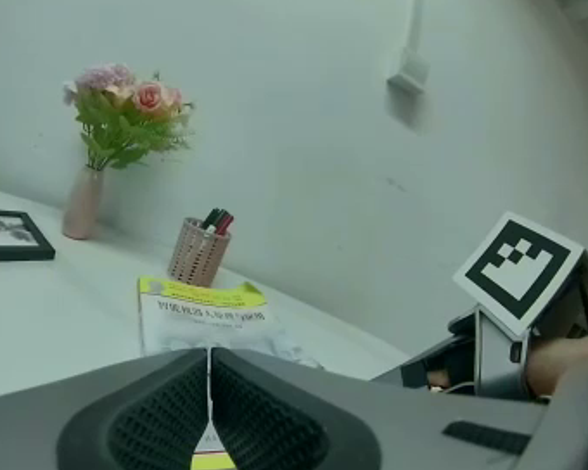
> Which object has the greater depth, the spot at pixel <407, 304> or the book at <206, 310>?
The spot at pixel <407, 304>
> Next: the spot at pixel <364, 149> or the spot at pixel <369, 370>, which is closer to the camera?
The spot at pixel <369, 370>
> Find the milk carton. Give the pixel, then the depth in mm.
Can't see any milk carton
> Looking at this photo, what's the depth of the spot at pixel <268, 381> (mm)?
82 millimeters
